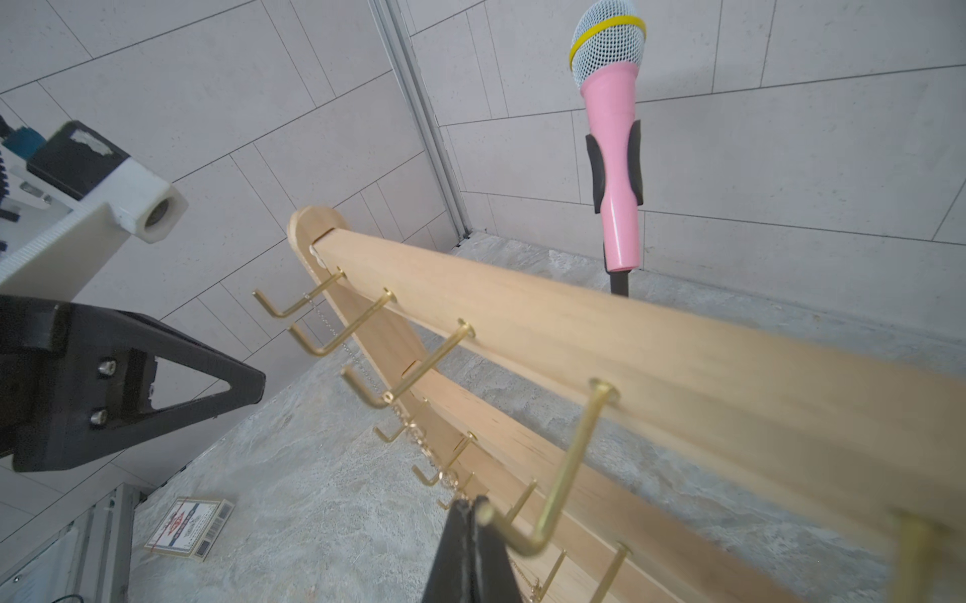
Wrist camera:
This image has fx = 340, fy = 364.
Query: For alignment with the hook at (323, 285), how should the TCP move sideways and vertically in the tool frame? Use a full sentence.
Result: The in-plane displacement between the gripper axis and the hook at (323, 285) amounts to 0.064 m to the left and 0.035 m up.
Query: How much do I need to move up or down, in my own frame, to center the gripper on the pink microphone? Use a full sentence.
Result: To bring the jaws onto the pink microphone vertically in the wrist view, the gripper should travel 0.148 m up.
Query: Sideways adjustment for the pink microphone? Use a full sentence.
Result: The lateral offset of the pink microphone from the gripper fingertips is 0.095 m to the right.
Query: Determine if the end effector, advanced 0.04 m along its pointing direction, would still be short of the hook at (323, 285).
Result: yes
Query: how much further does the gripper need to advance to be level with the pink microphone
Use a full sentence.
Result: The forward offset of the pink microphone from the gripper's fingertips along the tool axis is 0.223 m.
